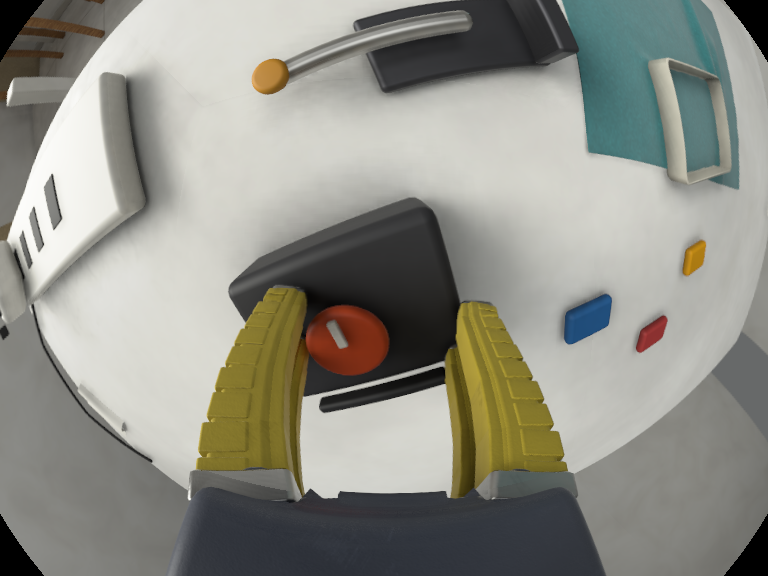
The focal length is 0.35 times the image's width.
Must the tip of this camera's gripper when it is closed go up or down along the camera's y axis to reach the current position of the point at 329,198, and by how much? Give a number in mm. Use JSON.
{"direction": "up", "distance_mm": 84}

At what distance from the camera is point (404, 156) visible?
0.160m

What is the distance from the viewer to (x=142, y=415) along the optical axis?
304mm

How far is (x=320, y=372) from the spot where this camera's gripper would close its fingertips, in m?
0.055

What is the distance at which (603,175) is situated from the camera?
0.159 metres

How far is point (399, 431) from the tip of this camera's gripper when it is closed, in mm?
201

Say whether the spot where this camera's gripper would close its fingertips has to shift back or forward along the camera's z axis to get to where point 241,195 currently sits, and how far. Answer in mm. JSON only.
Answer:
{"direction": "forward", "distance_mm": 22}

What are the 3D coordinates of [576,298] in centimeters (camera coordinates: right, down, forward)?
(18.3, 1.0, 21.0)

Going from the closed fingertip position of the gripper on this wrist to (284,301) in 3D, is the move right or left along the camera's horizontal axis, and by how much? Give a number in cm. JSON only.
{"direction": "left", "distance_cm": 4.5}

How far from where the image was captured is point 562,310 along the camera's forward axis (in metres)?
0.215

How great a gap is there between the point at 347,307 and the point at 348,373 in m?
0.041

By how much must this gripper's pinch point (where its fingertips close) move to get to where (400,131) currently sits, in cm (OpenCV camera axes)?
(1.3, -12.5, 0.8)

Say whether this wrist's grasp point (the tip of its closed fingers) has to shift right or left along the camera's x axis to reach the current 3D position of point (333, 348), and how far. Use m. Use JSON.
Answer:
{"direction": "left", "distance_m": 0.024}

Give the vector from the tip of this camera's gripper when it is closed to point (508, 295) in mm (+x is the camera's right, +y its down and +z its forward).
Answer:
(105, -18, 62)

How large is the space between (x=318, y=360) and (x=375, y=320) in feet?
0.131

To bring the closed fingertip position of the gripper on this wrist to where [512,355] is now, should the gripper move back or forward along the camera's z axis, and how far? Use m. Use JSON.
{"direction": "back", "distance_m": 0.049}

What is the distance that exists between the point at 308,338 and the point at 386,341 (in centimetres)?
4.0

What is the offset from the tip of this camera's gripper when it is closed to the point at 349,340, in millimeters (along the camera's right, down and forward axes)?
(-15, 2, -12)

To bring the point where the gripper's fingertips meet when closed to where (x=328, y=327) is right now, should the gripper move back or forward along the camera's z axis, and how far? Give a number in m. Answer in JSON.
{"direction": "back", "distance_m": 0.019}

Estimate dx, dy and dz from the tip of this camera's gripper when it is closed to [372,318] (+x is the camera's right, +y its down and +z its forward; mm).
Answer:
(-4, -9, -15)
